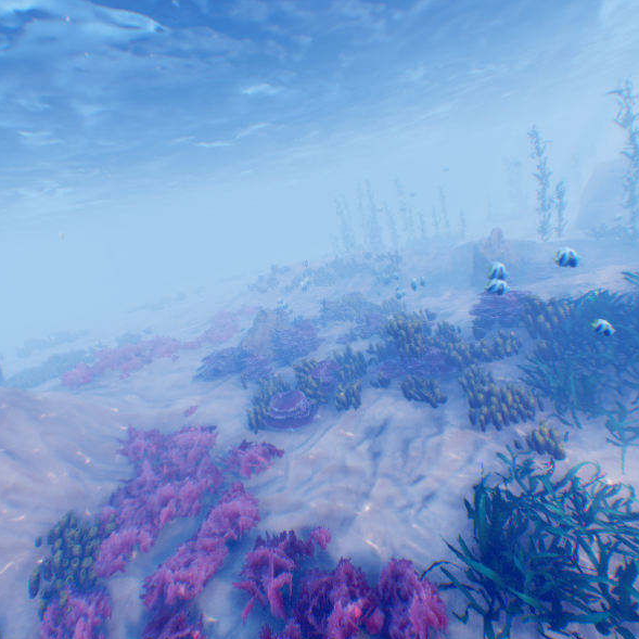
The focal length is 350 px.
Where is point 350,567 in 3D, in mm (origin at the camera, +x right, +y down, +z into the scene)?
(472, 3772, 5278)

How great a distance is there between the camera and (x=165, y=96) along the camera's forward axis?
1655 cm

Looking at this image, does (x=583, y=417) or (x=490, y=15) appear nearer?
(x=583, y=417)

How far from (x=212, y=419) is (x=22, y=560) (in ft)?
18.6

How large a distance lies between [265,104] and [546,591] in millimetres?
24162

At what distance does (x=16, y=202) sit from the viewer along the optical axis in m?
30.0

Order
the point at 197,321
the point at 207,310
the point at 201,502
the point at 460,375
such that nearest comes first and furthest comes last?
the point at 201,502 → the point at 460,375 → the point at 197,321 → the point at 207,310

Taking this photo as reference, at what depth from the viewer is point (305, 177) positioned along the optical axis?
61.7 metres

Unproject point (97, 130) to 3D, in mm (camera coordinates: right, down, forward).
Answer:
(-12175, -10320, 18675)

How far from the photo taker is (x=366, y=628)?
15.9ft

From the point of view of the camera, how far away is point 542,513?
20.4 ft

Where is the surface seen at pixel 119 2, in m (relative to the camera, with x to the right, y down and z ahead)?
(-5.79, -9.18, 9.92)

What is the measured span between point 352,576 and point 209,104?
71.5 feet

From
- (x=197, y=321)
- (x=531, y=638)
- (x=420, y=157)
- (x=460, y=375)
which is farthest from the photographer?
(x=420, y=157)

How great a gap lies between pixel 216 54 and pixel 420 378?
586 inches

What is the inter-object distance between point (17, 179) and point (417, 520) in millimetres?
31689

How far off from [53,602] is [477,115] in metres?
51.7

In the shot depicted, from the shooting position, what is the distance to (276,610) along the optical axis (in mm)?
5047

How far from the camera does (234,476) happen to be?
8835 mm

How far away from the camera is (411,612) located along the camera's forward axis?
435 cm

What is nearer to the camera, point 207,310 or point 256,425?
point 256,425

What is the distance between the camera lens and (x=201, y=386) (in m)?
14.4

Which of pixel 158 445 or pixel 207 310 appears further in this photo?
pixel 207 310
